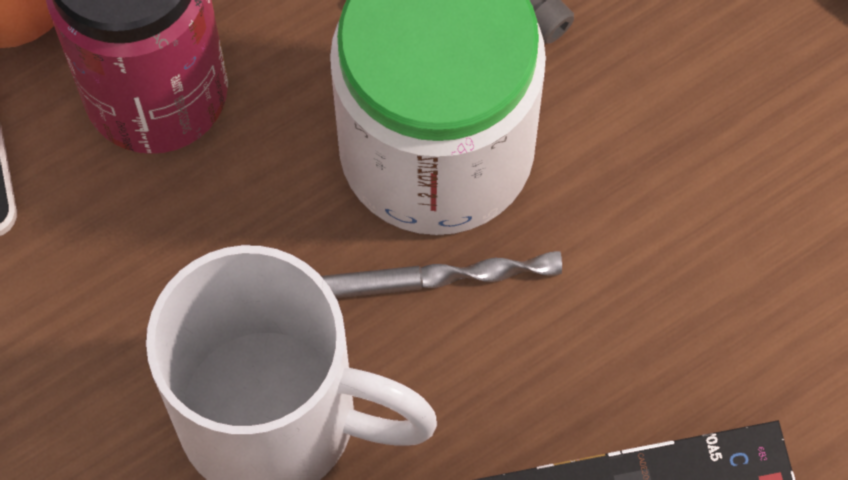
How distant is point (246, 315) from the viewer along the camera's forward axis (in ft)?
2.81

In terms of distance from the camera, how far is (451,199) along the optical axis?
33.68 inches

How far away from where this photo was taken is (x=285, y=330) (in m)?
0.87

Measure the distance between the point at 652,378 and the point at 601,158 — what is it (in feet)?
0.33

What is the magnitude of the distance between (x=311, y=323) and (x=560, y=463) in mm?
114

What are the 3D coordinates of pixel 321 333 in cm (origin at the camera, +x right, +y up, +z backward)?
(-4.1, -3.7, -84.5)

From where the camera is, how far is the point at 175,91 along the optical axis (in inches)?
33.69

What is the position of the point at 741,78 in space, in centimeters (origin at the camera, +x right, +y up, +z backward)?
(13.9, 7.1, -92.4)

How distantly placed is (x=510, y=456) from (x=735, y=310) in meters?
0.11

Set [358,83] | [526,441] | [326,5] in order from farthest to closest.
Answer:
1. [326,5]
2. [526,441]
3. [358,83]

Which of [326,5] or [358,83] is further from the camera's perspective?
[326,5]

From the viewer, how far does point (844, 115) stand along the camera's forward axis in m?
0.92

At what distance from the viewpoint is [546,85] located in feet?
3.03

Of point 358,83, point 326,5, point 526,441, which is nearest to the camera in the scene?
point 358,83

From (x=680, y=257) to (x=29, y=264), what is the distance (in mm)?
276

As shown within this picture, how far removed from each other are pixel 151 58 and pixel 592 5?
217mm

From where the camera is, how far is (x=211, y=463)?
0.82 meters

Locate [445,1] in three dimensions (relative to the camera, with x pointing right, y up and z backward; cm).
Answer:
(0.8, 9.2, -81.3)

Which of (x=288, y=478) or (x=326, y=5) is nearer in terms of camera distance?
(x=288, y=478)

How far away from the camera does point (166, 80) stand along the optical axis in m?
0.84

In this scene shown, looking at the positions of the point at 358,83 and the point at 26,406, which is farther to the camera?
the point at 26,406

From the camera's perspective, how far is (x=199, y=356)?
0.87 metres

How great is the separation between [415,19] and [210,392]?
0.591 feet
